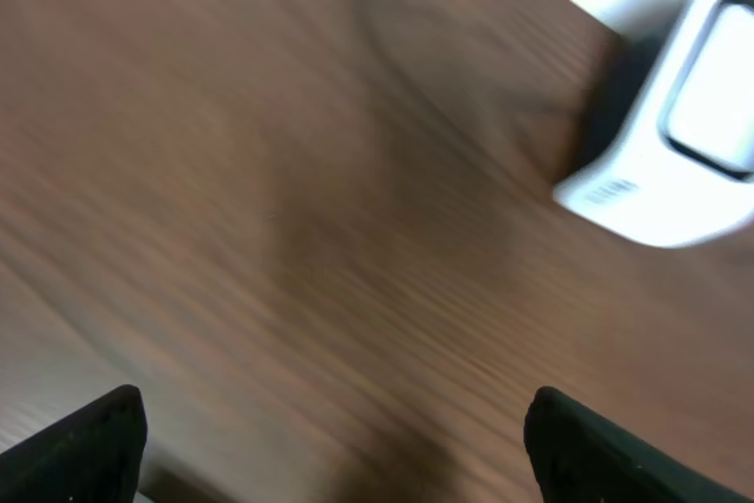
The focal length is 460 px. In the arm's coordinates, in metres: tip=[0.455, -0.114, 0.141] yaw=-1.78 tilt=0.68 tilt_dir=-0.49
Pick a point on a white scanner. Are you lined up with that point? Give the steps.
White scanner: pixel (672, 186)
Where the gripper would land if lowered straight down: (270, 370)
Offset right in the picture ~ 0.189 m
Offset up in the picture ~ 0.092 m
Picture right, in the arm's axes = (cos(yaw), sin(yaw)) = (cos(-1.78), sin(-1.78)) = (-0.208, -0.978)
Picture up, in the arm's axes = (-sin(yaw), cos(yaw)) = (0.978, -0.208)
Move = offset right * picture right + offset up * picture up = 0.189 * (-0.208, -0.978) + 0.092 * (0.978, -0.208) = (0.051, -0.204) m
New position = tip + move = (0.455, -0.114) + (0.051, -0.204) = (0.506, -0.318) m
Length of the move = sqrt(0.051**2 + (-0.204)**2) = 0.210 m
Lined up (within 0.02 m)? 0.210 >= 0.02, so no
